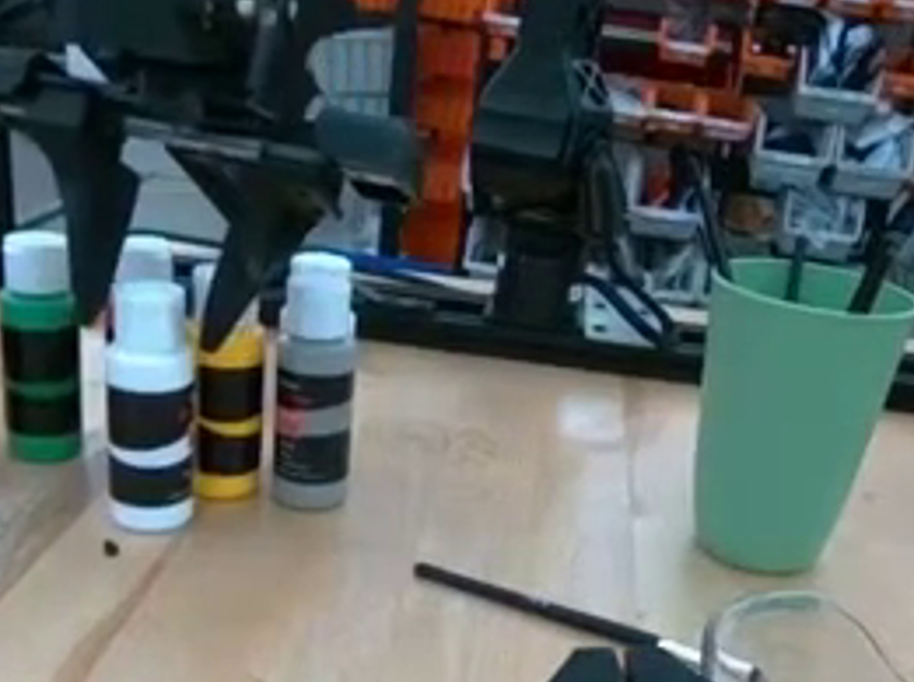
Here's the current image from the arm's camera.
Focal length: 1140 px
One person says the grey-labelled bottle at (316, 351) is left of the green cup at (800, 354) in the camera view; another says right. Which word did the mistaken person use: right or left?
right
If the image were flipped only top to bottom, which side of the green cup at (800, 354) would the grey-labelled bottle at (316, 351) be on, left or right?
left
